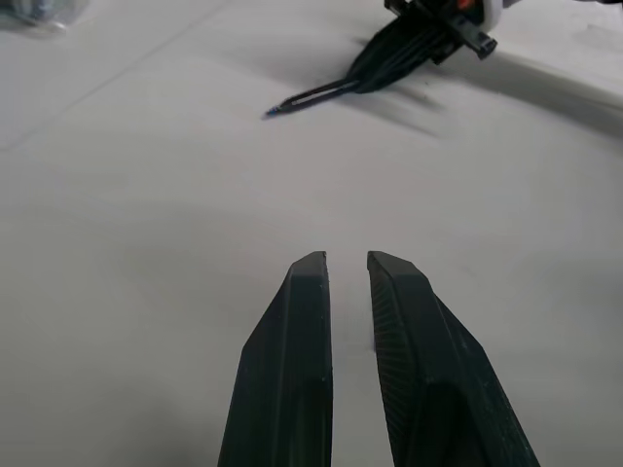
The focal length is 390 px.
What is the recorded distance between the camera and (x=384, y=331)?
7.7cm

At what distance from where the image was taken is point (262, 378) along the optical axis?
0.060 meters

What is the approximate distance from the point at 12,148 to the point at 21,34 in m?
0.152

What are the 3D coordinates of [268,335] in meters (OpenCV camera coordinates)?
(-0.008, 0.018, 0.068)

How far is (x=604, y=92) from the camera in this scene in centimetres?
33.9

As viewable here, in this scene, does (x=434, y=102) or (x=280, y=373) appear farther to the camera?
(x=434, y=102)

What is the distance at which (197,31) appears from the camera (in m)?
0.334

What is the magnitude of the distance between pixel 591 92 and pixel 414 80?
168 millimetres

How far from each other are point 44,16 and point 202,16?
128 mm

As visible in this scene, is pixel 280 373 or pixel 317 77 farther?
pixel 317 77

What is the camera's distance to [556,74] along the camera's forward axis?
348 millimetres

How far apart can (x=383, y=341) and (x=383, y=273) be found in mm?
14

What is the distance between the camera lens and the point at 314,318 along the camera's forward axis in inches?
2.66

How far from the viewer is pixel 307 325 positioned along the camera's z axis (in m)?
0.067

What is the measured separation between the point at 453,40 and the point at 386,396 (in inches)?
11.27

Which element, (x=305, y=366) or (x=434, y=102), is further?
(x=434, y=102)

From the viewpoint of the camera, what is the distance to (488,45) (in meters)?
0.265

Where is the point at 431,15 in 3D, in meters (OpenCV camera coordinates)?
(0.087, -0.160, 0.276)

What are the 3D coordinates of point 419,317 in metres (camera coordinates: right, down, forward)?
(0.019, 0.015, 0.068)

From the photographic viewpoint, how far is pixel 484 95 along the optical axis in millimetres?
306

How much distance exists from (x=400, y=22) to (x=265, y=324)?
0.947 feet
